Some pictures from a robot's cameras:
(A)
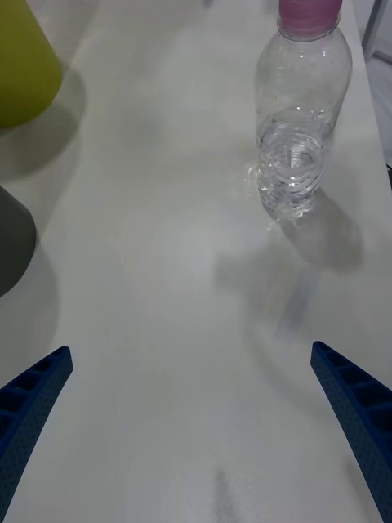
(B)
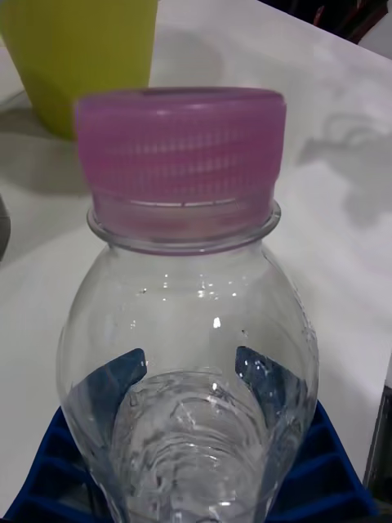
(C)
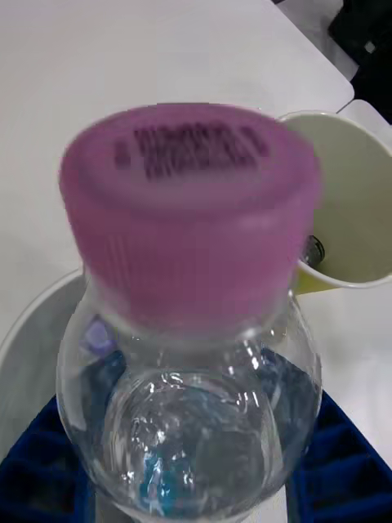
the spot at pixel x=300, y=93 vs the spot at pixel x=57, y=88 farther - The spot at pixel x=300, y=93
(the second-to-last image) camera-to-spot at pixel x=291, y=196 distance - 455mm
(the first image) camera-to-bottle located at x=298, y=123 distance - 225mm
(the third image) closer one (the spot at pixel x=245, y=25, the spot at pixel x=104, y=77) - The spot at pixel x=104, y=77
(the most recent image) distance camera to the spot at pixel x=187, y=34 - 645mm
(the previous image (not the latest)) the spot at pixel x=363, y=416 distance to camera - 330mm
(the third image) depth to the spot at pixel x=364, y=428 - 514mm
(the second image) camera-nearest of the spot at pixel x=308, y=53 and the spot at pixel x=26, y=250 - The spot at pixel x=26, y=250
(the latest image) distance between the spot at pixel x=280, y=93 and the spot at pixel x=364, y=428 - 647mm
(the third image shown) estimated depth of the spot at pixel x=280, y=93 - 666mm
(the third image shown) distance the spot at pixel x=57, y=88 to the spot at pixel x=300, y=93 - 487mm
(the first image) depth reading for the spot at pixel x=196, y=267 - 362mm
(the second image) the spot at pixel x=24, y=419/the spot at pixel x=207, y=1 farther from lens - The spot at pixel x=207, y=1
